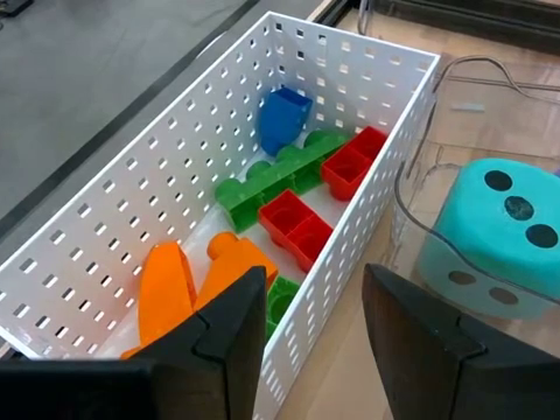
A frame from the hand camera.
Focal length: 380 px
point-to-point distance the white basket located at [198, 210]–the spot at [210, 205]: 1.6 cm
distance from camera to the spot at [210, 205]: 33.8 cm
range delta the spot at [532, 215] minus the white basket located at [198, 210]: -9.9 cm
